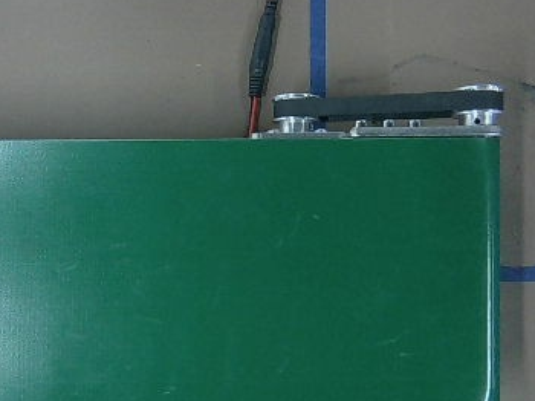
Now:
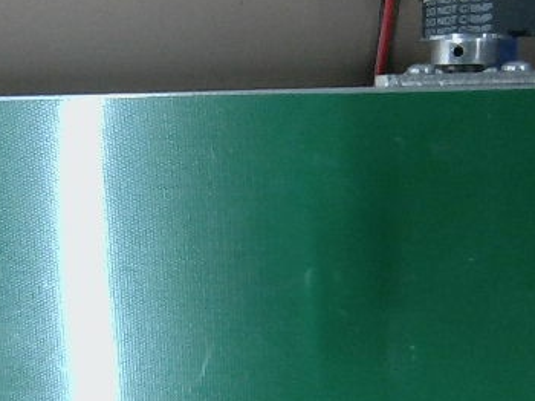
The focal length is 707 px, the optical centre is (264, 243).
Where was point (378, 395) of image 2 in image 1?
[256, 307]
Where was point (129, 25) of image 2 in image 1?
[98, 110]
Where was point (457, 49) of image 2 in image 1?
[293, 125]
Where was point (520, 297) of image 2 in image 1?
[329, 247]
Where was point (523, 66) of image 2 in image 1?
[324, 130]
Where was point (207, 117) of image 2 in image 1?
[161, 152]
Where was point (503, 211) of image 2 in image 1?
[318, 202]
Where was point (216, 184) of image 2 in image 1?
[166, 189]
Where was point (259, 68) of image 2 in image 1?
[179, 137]
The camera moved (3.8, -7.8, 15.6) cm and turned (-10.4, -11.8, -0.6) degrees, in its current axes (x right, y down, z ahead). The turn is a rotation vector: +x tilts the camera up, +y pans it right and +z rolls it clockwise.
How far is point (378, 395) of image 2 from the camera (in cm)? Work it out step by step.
Same point in image 1: (256, 307)
Lens distortion: small
Corrected for the turn = (256, 307) rotated by (10.4, 11.8, 0.6) degrees = (404, 179)
Disparity in y = 179 - 395 = -216 px
Pixels from centre = 179 - 243 = -64 px
Depth = (focal length * move down - pixels from centre * move ahead) / disparity = (707 * (-7.8) - (-64) * 15.6) / (-216) = (-5514.6 - (-998.4)) / (-216) = -4516.2 / (-216) = 20.9 cm
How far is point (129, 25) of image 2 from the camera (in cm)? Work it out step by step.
Same point in image 1: (98, 110)
Lens distortion: small
Corrected for the turn = (98, 110) rotated by (10.4, 11.8, 0.6) degrees = (244, -25)
Disparity in x = 244 - 129 = 115 px
Pixels from centre = 244 - 264 = -20 px
Depth = (focal length * move right - pixels from centre * move ahead) / disparity = (707 * 3.8 - (-20) * 15.6) / 115 = (2686.6 - (-312)) / 115 = 2998.6 / 115 = 26.1 cm
